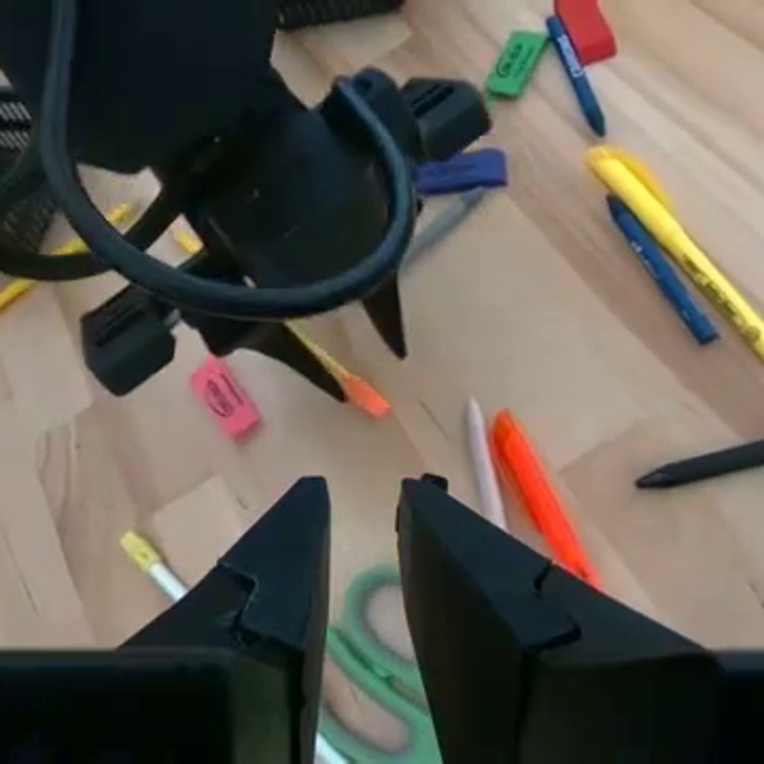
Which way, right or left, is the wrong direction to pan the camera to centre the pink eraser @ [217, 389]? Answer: right
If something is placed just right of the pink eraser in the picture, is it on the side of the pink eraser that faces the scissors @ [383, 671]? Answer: yes
